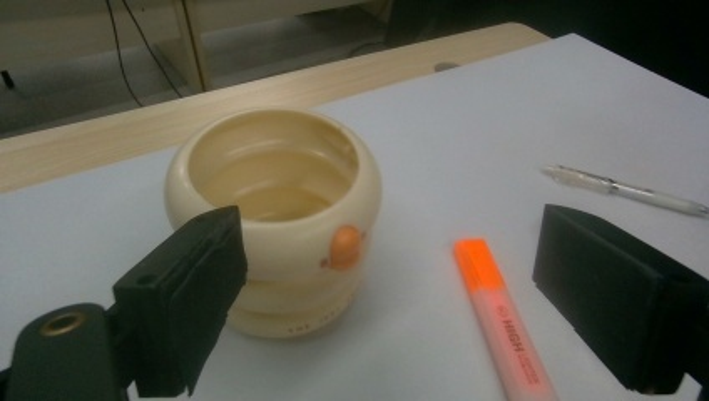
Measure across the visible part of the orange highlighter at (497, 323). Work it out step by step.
Actual size ≈ 2.4 cm
Edge pixels: (481, 330), (517, 316)
Apparent size = √((517 - 481)² + (330 - 316)²) = 39 px
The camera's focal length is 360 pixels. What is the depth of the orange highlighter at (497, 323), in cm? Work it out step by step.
Distance from the camera = focal length × actual size / apparent size = 360 × 2.4 / 39 = 22.2 cm
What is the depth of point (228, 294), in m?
0.083
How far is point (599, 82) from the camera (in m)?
0.473
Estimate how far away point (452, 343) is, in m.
0.222
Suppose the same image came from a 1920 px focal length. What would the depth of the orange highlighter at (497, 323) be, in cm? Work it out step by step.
Distance from the camera = focal length × actual size / apparent size = 1920 × 2.4 / 39 = 118.2 cm
